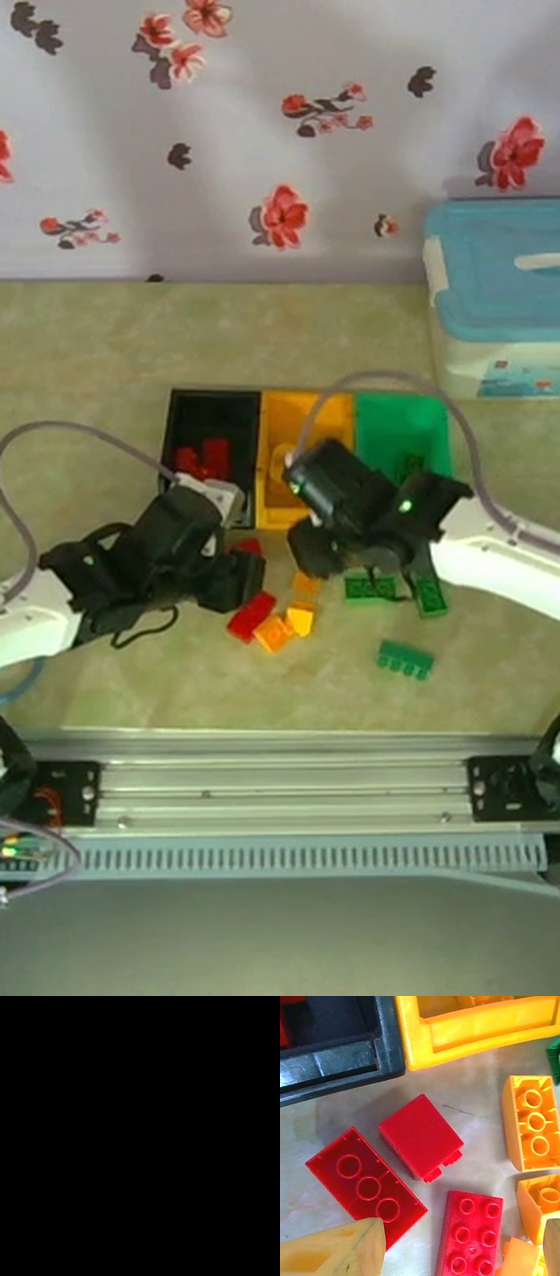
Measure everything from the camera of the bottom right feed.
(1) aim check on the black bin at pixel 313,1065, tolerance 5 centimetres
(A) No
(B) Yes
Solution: A
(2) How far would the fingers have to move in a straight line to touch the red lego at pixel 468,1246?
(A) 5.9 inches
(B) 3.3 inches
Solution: B
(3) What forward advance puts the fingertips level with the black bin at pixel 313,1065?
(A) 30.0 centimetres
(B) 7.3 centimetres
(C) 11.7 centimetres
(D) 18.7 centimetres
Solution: B
